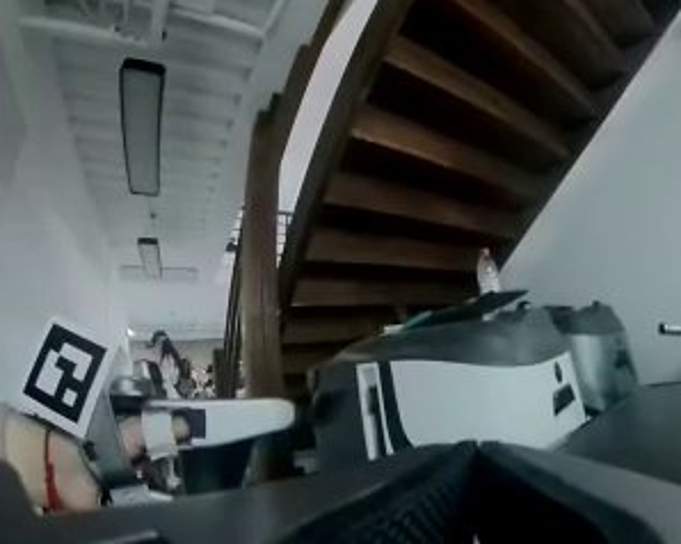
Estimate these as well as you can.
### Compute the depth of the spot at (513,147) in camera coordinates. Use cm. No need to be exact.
about 147 cm

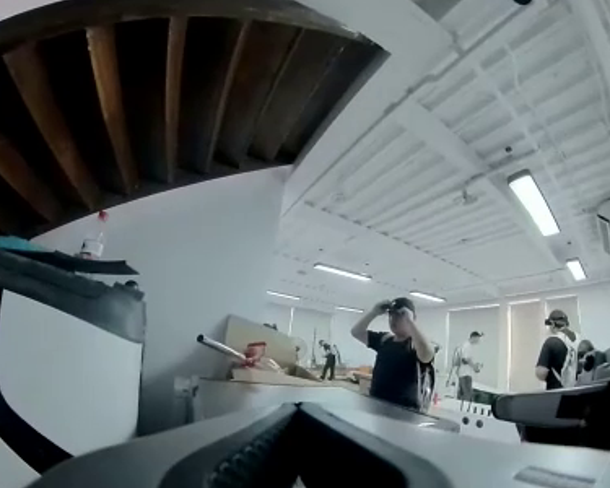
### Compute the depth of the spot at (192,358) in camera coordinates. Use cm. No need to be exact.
about 148 cm

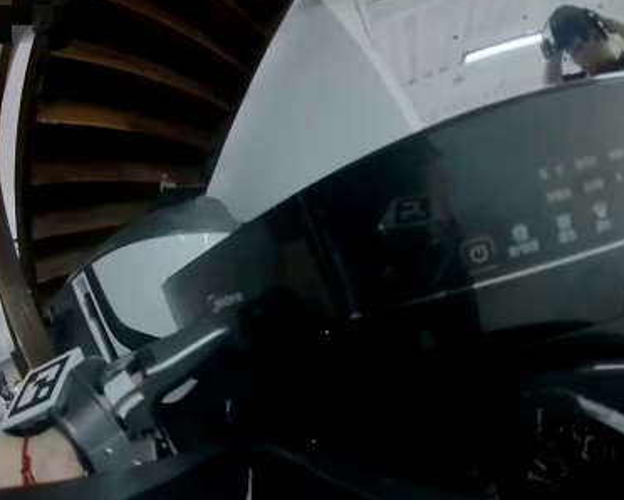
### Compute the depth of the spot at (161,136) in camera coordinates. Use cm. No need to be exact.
about 129 cm

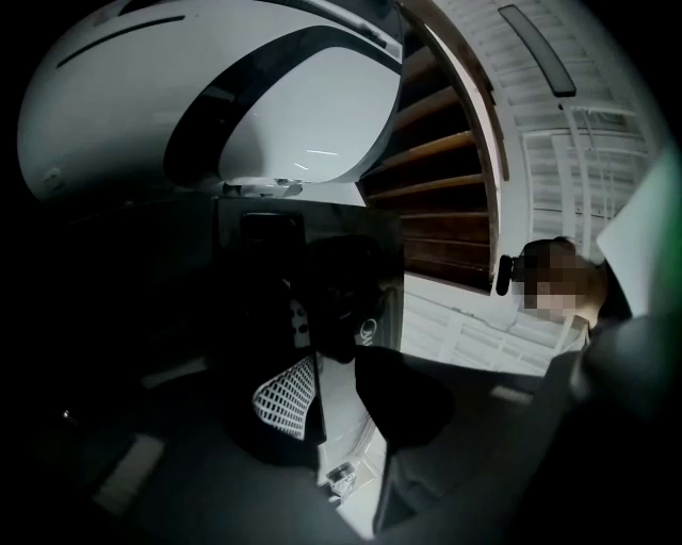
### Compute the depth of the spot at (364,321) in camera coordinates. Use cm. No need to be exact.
about 12 cm

